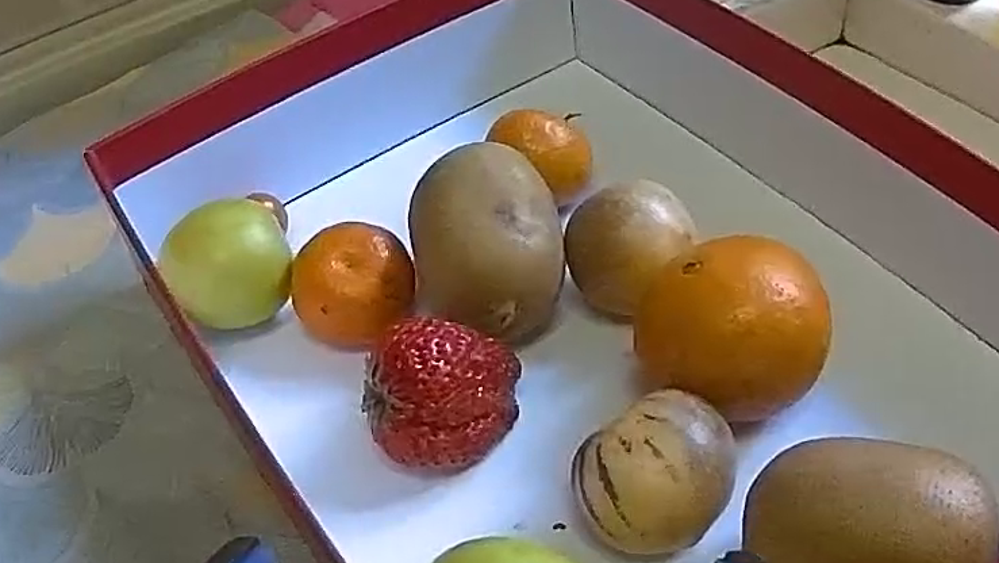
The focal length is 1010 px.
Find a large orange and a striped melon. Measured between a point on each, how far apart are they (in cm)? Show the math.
Large orange: pixel (734, 328), depth ~ 27.1 cm
Striped melon: pixel (654, 471), depth ~ 25.4 cm
Gap in the image plane ~ 4.4 cm
Depth gap = 27.1 - 25.4 = 1.7 cm
Distance = sqrt(gap in the image plane**2 + depth gap**2) = sqrt(4.4**2 + 1.7**2) = 4.7 cm
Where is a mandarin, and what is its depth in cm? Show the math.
Position in the image: (350, 284)
Edges: (306, 332), (397, 237)
Apparent size = sqrt((397 - 306)**2 + (332 - 237)**2) = 132 px
Real size ~ 4.3 cm
Distance = focal length * real size / apparent size = 1010 * 4.3 / 132 = 32.9 cm
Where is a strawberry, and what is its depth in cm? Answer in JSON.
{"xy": [442, 390], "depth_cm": 28.7}
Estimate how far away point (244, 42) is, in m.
0.51
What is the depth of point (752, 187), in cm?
37.4
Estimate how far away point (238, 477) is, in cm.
31.4
